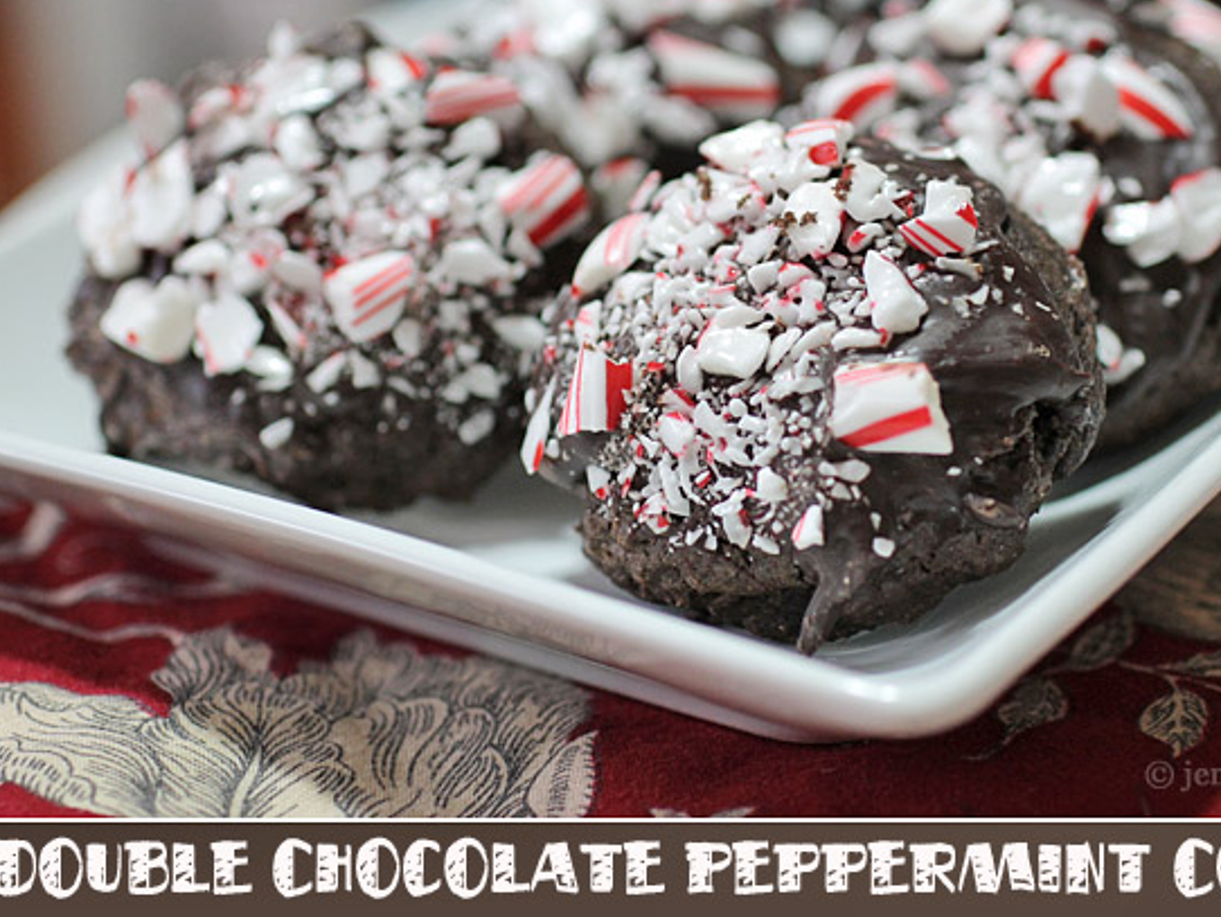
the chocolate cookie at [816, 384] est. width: 5.7 centimeters
